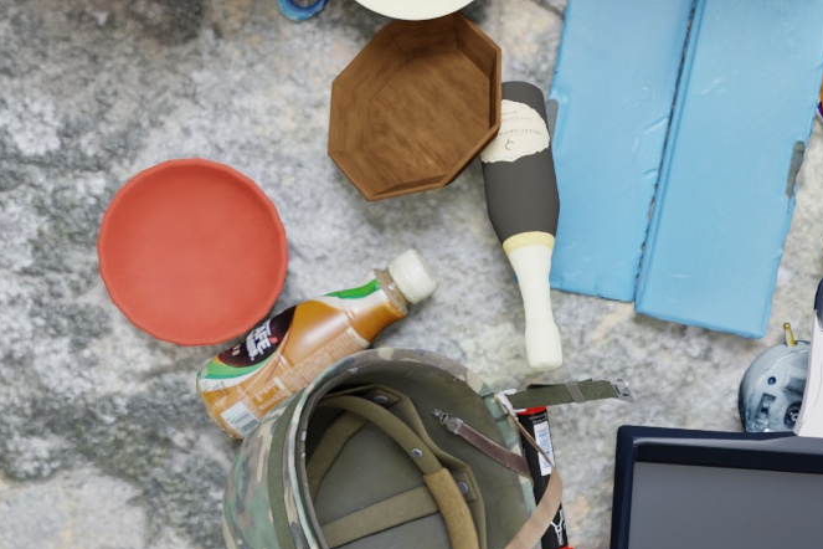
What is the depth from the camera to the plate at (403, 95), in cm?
71.8
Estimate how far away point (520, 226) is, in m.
0.68
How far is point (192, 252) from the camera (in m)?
0.73
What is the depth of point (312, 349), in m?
0.71
